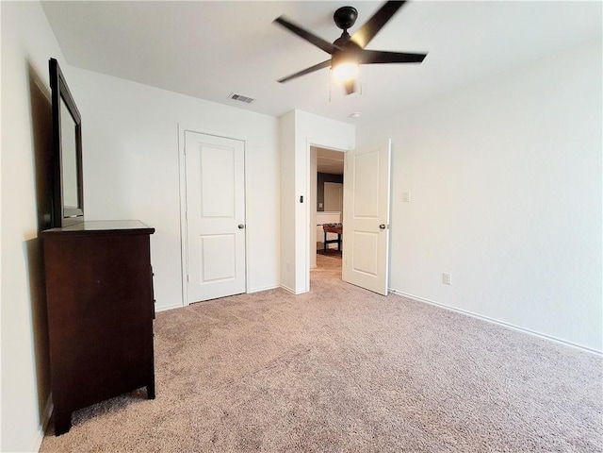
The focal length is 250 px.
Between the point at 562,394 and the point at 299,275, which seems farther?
the point at 299,275

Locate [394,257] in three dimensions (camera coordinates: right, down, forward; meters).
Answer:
(1.24, 0.41, 3.38)

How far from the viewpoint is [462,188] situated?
2674mm

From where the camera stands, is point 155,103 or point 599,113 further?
point 155,103

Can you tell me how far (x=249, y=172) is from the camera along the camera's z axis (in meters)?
3.27

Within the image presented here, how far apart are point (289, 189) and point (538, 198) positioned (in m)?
2.51

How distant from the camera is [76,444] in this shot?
1180mm

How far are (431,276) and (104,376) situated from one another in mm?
3063

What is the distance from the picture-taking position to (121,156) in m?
2.47

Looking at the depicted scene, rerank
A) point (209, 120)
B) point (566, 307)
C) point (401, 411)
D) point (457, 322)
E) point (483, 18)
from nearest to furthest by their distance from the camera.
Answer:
1. point (401, 411)
2. point (483, 18)
3. point (566, 307)
4. point (457, 322)
5. point (209, 120)

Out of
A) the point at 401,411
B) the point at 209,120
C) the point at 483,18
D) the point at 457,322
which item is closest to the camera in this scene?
the point at 401,411

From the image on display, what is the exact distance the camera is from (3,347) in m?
0.92

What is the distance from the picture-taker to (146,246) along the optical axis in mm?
1428

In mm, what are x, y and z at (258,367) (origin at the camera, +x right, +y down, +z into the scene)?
(-300, 984, 1761)

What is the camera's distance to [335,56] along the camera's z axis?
162 centimetres

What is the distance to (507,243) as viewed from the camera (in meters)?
2.38

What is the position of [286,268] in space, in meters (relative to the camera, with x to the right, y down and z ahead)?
(-0.20, 0.58, 3.48)

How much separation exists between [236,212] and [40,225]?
196 centimetres

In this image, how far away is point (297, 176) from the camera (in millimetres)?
3250

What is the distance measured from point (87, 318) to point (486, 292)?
3.21 meters

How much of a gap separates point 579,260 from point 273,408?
2550 mm

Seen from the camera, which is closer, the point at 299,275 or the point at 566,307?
the point at 566,307

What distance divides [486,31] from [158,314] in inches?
147
